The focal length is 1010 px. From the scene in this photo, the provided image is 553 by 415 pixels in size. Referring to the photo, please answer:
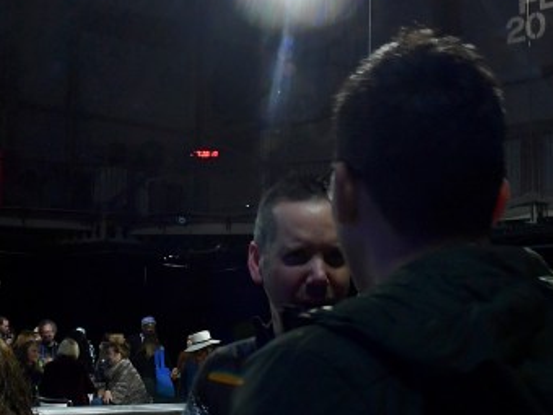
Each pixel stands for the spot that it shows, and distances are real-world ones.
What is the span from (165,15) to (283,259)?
19.7 meters

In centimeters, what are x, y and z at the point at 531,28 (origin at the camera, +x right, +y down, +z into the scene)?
(424, -298, 1687)

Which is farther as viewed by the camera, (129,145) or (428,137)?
(129,145)

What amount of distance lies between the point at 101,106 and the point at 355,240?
19876 mm

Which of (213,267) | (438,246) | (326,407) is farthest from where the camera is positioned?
(213,267)

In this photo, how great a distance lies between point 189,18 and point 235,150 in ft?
10.8

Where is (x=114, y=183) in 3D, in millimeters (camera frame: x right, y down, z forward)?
(-3062, -465, 19108)

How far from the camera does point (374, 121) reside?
114cm

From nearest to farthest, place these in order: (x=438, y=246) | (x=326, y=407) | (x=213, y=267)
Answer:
(x=326, y=407) → (x=438, y=246) → (x=213, y=267)

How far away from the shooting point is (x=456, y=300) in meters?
1.00

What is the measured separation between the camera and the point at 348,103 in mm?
1171

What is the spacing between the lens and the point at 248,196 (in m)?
19.7

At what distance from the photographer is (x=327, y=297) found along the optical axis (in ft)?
8.10

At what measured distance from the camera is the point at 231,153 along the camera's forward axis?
2070 centimetres

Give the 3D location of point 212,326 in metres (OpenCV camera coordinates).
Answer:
(-1.26, 2.31, 19.82)

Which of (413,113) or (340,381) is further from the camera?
(413,113)

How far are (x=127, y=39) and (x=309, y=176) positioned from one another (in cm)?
1903

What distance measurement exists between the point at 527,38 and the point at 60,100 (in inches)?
356

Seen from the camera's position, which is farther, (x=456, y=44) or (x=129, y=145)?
(x=129, y=145)

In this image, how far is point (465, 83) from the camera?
115cm

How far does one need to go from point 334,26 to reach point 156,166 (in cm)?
453

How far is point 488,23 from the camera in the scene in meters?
17.5

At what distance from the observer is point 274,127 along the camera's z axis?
68.7 feet
